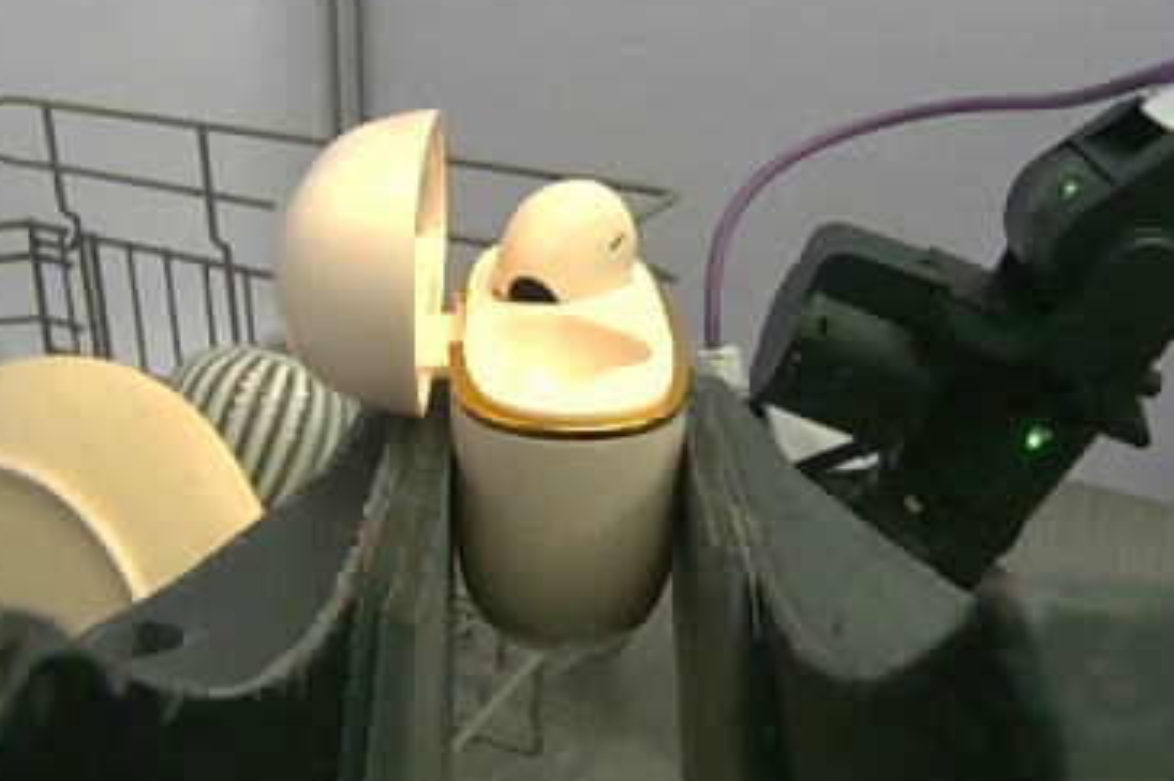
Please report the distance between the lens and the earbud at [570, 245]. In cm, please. It's 12.9cm away.
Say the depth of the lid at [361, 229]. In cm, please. It's 11.1cm away.
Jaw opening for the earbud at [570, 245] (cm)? Looks like 1.4cm.
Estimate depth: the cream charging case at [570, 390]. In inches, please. Approximately 4.5in.
